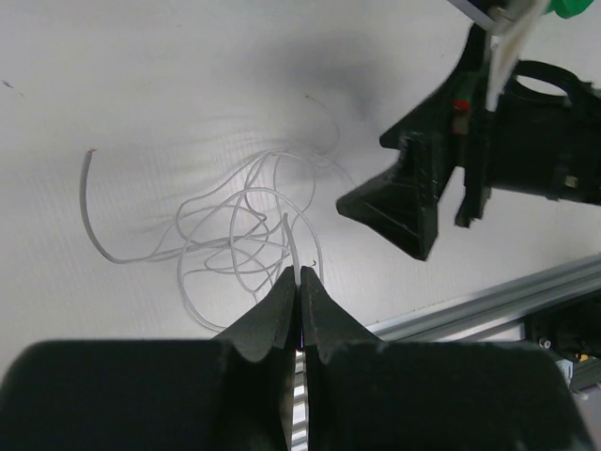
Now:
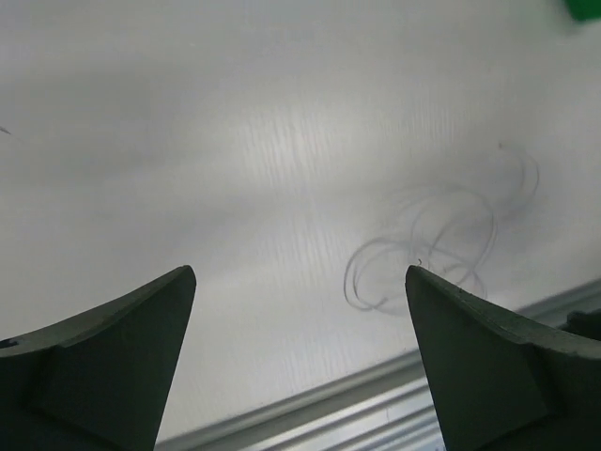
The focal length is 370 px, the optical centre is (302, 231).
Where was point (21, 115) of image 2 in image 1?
[19, 72]
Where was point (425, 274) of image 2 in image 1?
on the gripper
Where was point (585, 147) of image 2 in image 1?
hidden
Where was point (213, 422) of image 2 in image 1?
hidden
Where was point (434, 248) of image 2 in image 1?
hidden
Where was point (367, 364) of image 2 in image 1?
hidden
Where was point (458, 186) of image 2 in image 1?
hidden
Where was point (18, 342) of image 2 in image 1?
on the gripper
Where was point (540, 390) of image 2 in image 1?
on the gripper
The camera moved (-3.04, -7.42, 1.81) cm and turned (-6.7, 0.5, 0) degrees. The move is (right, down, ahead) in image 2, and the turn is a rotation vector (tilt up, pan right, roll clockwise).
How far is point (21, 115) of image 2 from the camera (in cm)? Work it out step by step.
Match in image 1: (19, 72)
Lens distortion: small
Without the rotation = (19, 72) rotated by (6.7, -0.5, 0) degrees = (-4, 16)
Shift in y = 16 - 115 = -99 px
Pixels from centre = 16 - 231 = -215 px
Depth = (focal length × move down - pixels from centre × move ahead) / shift = (370 × (-7.42) - (-215) × 1.81) / (-99) = (-2745.4 - (-389.15)) / (-99) = -2356.25 / (-99) = 23.8 cm
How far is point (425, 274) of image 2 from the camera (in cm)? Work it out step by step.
Match in image 1: it moves with the camera, so can't triangulate
Estimated depth ≈ 13.0 cm
